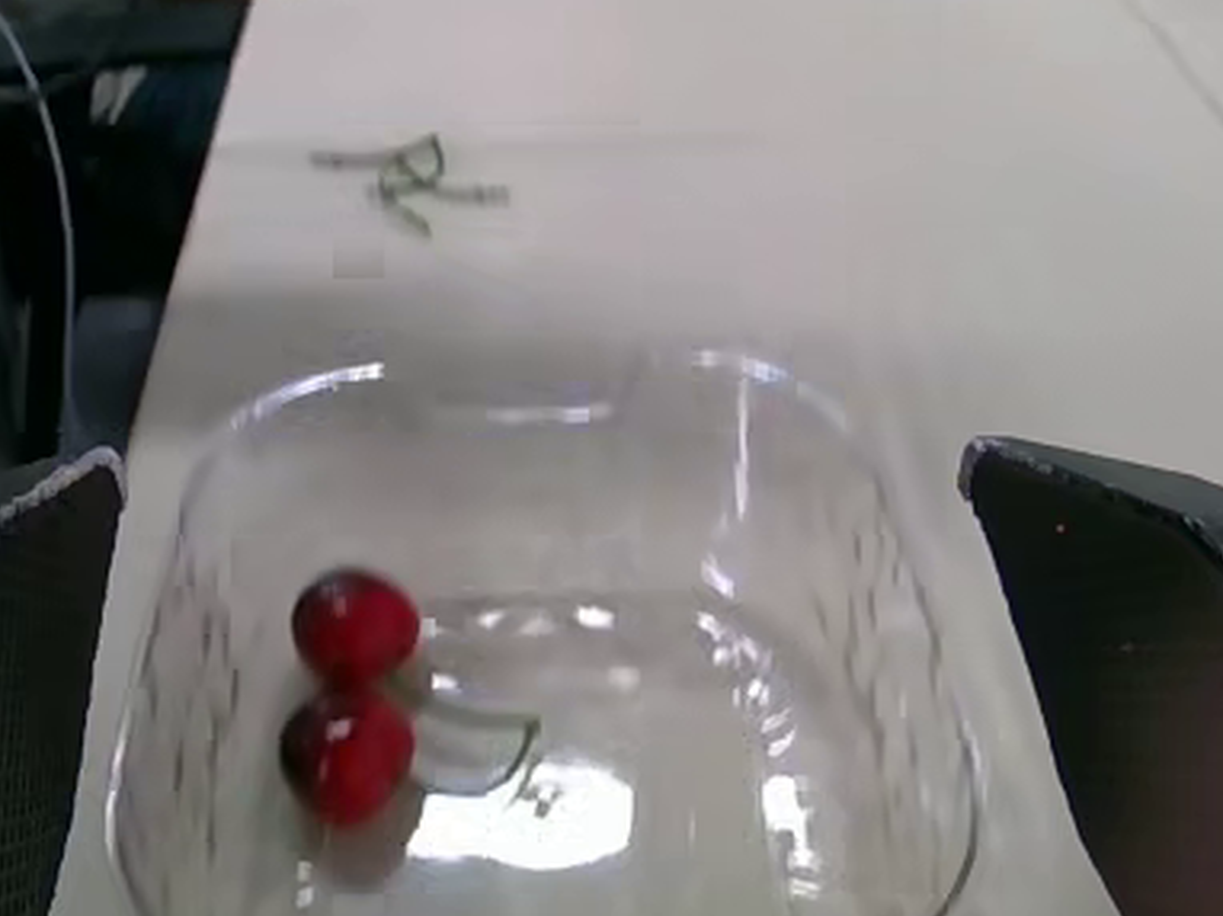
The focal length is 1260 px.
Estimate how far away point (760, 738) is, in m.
0.30
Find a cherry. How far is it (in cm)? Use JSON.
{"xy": [347, 747], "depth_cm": 28.7}
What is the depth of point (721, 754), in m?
0.30
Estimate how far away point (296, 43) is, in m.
0.58
